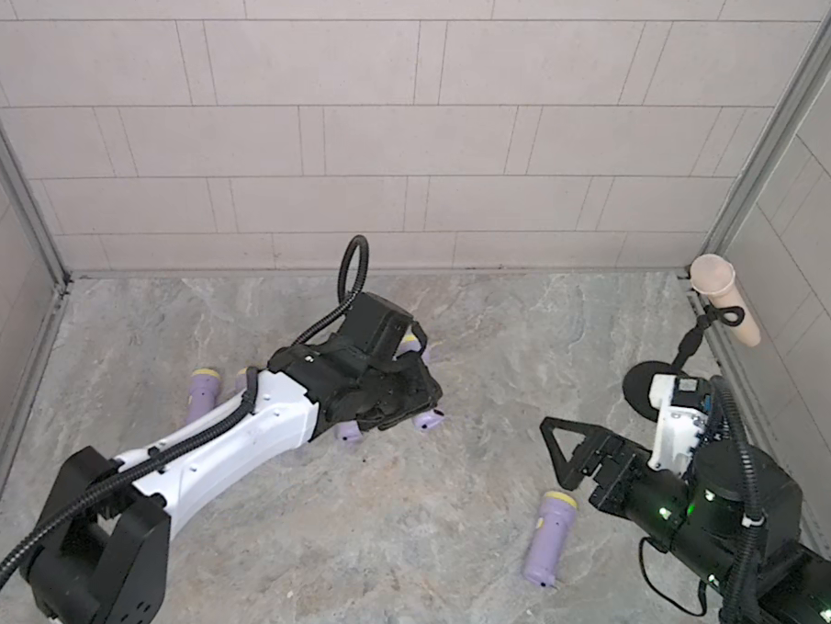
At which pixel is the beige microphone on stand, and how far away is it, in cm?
(713, 275), 82.3 cm
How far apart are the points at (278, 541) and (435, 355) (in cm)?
38.6
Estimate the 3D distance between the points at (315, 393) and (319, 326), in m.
0.105
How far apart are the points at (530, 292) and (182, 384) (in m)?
0.611
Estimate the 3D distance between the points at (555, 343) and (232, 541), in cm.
59.6
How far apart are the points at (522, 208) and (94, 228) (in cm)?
73.6
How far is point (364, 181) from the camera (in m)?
1.108
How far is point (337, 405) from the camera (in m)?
0.614
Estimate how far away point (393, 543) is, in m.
0.898
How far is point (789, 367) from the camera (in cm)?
102.3
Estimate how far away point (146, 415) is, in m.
1.023
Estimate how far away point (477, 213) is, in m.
1.165
